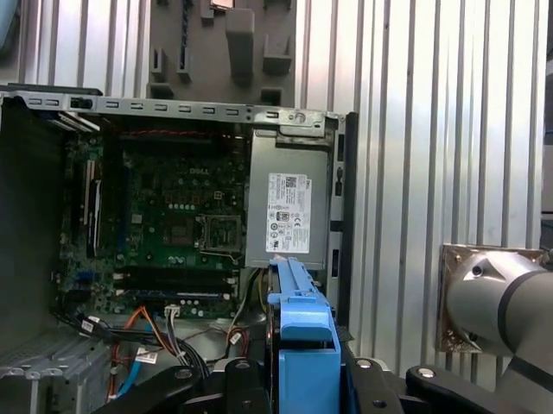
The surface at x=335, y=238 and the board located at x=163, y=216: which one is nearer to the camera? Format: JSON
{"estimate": "surface at x=335, y=238"}
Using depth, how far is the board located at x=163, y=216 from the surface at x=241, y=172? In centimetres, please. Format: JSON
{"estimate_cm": 12.2}
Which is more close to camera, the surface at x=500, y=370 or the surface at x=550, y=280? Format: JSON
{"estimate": "surface at x=550, y=280"}
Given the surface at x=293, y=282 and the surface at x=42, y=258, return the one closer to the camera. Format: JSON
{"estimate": "surface at x=293, y=282"}
